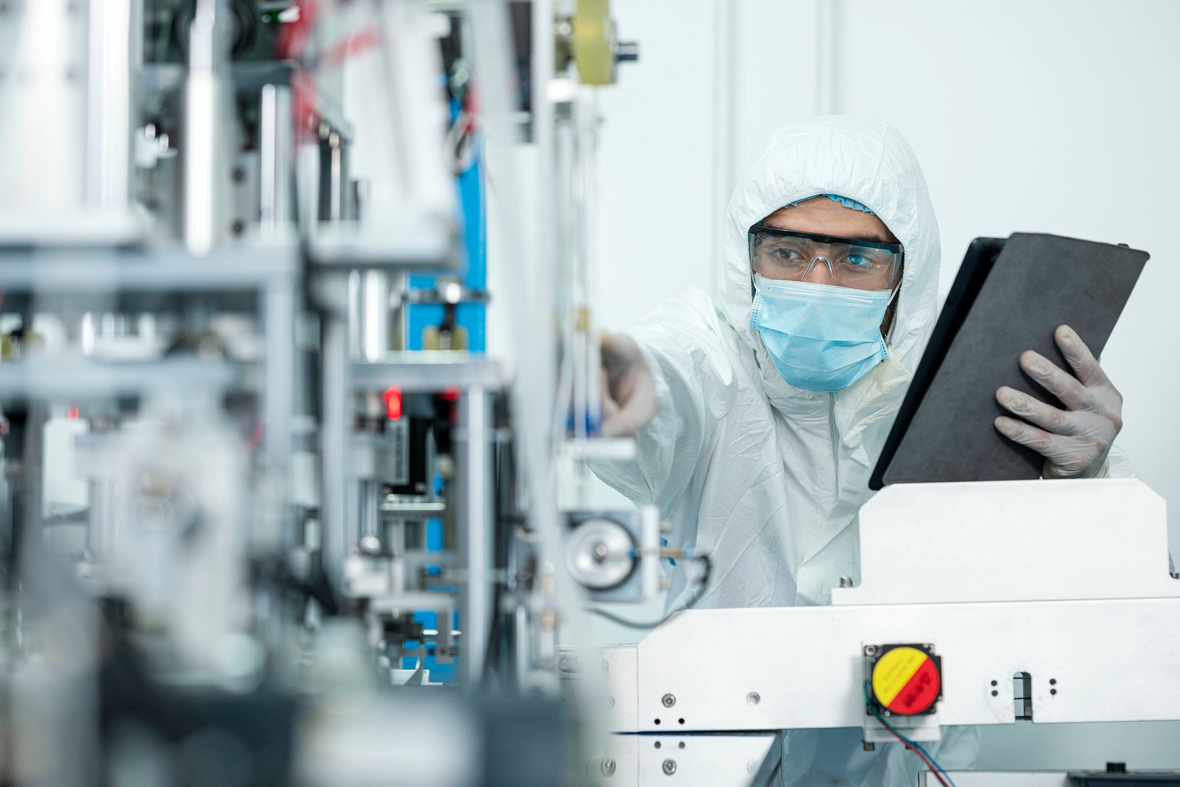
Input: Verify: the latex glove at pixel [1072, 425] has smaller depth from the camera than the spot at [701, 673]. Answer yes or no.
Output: no
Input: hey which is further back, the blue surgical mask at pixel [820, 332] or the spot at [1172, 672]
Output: Of the blue surgical mask at pixel [820, 332] and the spot at [1172, 672], the one with the larger depth is the blue surgical mask at pixel [820, 332].
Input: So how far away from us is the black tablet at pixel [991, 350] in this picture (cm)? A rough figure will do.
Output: The z-distance from the camera to the black tablet at pixel [991, 350] is 134 centimetres.
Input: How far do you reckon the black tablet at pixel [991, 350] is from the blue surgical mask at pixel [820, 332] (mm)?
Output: A string stretched from the black tablet at pixel [991, 350] to the blue surgical mask at pixel [820, 332] would measure 207 millimetres.
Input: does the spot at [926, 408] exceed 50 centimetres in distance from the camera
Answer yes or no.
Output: yes
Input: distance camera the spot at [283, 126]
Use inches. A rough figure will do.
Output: The spot at [283, 126] has a depth from the camera of 40 inches.
